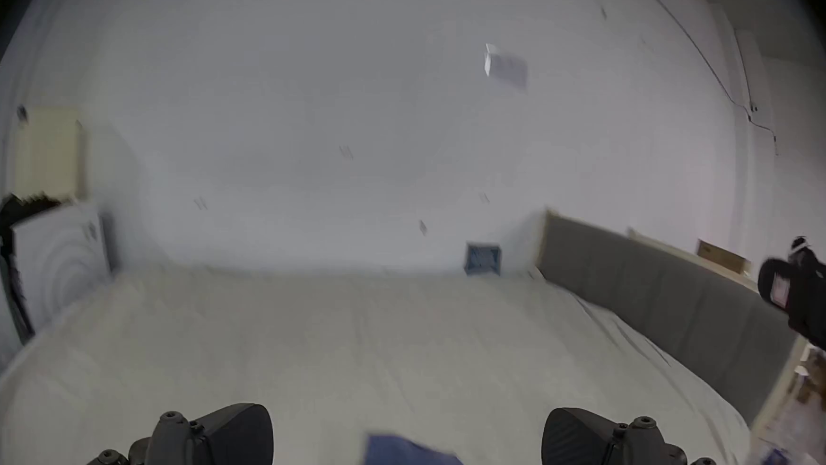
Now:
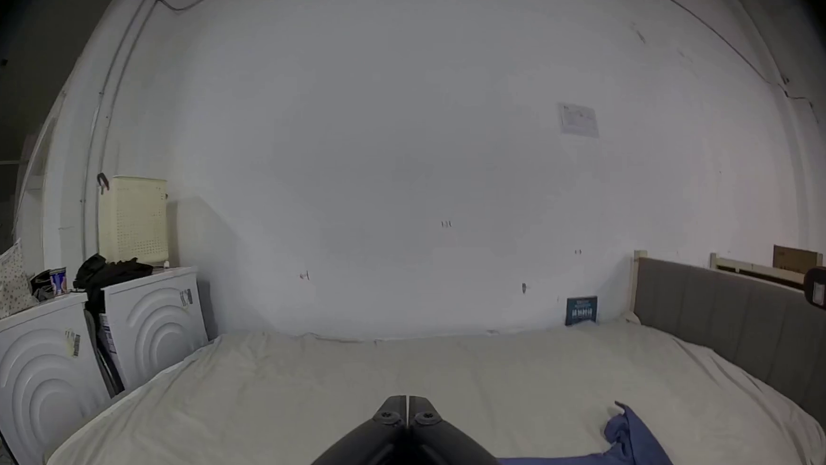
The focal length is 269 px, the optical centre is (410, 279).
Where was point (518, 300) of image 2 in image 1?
[415, 241]
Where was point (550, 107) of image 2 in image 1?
[480, 54]
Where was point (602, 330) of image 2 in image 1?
[504, 283]
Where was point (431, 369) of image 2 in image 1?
[312, 299]
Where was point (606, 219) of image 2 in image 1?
[519, 172]
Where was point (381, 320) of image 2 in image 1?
[274, 252]
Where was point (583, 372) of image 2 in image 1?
[469, 313]
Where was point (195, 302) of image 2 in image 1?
[97, 236]
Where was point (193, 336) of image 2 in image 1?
[95, 271]
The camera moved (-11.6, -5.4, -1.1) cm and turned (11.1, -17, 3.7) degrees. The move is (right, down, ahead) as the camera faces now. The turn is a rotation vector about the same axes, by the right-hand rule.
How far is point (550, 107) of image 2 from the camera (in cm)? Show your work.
In image 1: (480, 54)
Lens distortion: too large to triangulate
Depth ≈ 97.9 cm
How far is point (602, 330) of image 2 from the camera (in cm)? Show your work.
In image 1: (504, 283)
Lens distortion: too large to triangulate
Depth ≈ 95.0 cm
